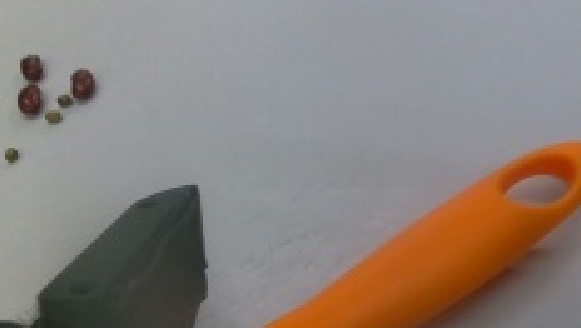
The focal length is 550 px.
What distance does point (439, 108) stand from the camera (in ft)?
0.637

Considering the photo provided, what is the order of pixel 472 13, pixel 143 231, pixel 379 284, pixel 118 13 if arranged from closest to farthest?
pixel 143 231, pixel 379 284, pixel 472 13, pixel 118 13

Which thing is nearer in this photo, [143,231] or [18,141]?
[143,231]

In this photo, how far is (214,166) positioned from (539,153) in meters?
0.105

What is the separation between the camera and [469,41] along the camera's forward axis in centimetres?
21.8

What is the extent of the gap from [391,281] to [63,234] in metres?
0.105

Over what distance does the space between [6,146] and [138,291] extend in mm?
162

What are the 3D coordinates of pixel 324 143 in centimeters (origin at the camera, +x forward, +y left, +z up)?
(18.9, -1.2, 0.7)

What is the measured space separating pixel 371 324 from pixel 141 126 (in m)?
0.121

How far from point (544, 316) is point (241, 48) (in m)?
0.157

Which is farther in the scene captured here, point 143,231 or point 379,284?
point 379,284

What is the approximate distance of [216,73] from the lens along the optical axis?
0.732 ft

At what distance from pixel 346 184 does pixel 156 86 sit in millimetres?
92

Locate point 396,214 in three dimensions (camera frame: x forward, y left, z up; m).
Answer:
(0.165, -0.033, -0.015)

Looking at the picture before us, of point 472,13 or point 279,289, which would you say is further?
point 472,13

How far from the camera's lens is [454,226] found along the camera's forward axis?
0.468 ft

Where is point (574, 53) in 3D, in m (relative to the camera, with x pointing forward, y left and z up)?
(0.206, -0.113, 0.044)

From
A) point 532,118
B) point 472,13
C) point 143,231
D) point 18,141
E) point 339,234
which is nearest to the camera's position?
point 143,231

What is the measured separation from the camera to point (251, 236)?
6.56 inches

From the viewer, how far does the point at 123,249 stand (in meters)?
0.077

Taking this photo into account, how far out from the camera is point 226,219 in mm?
173

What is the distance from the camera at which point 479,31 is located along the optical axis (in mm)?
223

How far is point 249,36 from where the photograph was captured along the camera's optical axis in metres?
0.239
